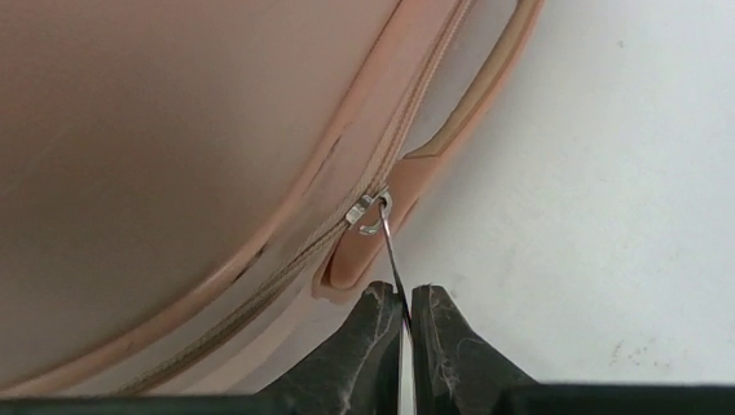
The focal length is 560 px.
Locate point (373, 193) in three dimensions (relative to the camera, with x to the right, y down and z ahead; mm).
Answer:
(1, -3, 111)

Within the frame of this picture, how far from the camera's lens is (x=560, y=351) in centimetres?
24.0

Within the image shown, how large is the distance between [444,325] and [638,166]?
0.221m

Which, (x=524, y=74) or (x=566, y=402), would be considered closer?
(x=566, y=402)

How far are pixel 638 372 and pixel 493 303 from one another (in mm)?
72

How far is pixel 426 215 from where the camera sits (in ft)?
0.864

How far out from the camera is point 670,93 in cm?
30.5

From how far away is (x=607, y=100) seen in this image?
0.982 ft

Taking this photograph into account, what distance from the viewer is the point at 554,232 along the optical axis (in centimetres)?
26.4

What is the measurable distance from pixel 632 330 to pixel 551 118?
4.56 inches

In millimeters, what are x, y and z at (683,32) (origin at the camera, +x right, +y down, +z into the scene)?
(191, -106, 324)

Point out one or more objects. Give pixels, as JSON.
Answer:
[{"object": "luggage", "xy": [132, 85]}]

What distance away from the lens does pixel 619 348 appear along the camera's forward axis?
0.242m

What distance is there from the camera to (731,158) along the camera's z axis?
0.289m

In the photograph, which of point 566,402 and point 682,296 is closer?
point 566,402

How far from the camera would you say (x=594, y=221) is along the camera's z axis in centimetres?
26.8

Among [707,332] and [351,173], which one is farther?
[707,332]

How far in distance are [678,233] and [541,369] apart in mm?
104
